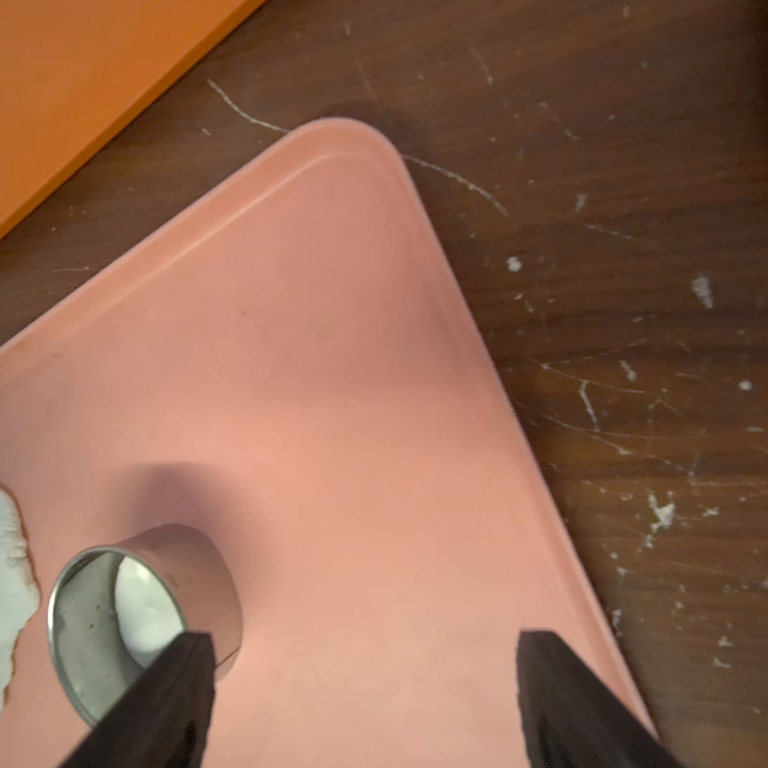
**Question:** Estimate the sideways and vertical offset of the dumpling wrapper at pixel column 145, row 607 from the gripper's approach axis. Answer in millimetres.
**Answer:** 83 left and 91 down

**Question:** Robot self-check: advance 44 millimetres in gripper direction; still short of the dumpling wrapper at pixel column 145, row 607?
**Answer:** Yes

